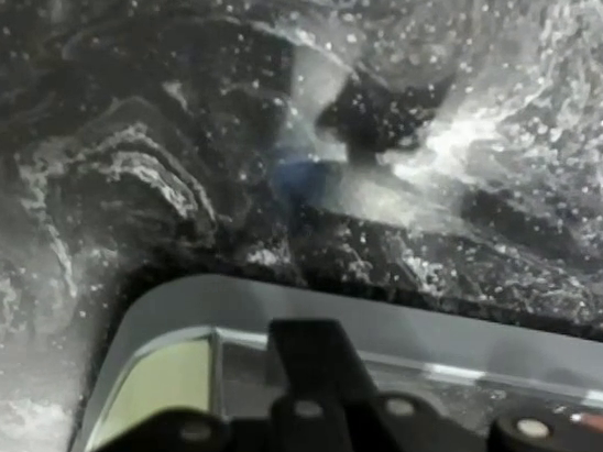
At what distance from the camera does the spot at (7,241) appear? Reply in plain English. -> That's 21 cm.
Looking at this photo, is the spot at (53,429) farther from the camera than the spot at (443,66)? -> Yes
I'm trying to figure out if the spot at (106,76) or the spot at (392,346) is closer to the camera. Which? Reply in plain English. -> Closer: the spot at (106,76)
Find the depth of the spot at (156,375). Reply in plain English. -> Around 19 cm.
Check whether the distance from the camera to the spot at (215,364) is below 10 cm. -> No
